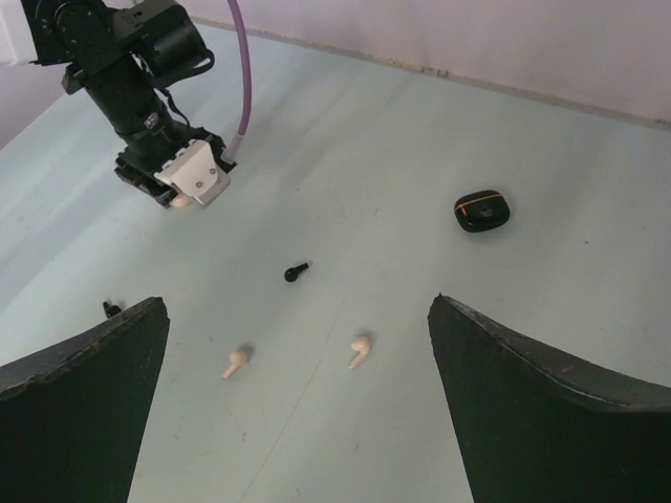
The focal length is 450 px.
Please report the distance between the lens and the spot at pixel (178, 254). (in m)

around 0.539 meters

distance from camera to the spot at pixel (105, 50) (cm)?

around 37.0 centimeters

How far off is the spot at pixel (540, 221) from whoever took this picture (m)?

around 0.493 meters

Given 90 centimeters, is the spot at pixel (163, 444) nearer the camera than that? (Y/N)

Y

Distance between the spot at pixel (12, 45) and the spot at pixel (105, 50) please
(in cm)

around 6.9 centimeters

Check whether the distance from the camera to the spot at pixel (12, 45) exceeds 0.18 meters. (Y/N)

Y

